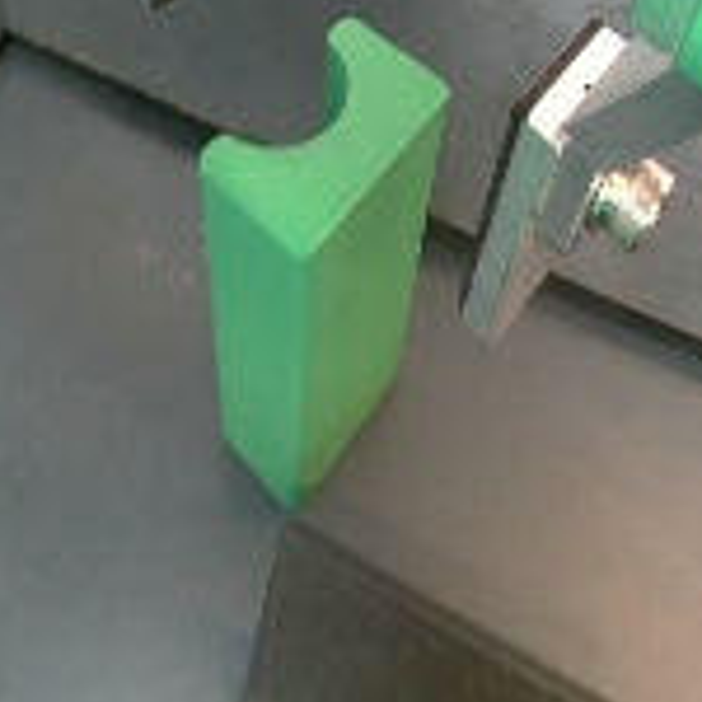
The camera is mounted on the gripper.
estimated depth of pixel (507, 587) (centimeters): 24
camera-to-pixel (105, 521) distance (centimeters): 24
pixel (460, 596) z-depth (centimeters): 24
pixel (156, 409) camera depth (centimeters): 25
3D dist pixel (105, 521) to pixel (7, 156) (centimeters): 14
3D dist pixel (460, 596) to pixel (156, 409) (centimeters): 11
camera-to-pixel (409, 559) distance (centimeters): 24
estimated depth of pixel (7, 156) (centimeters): 30
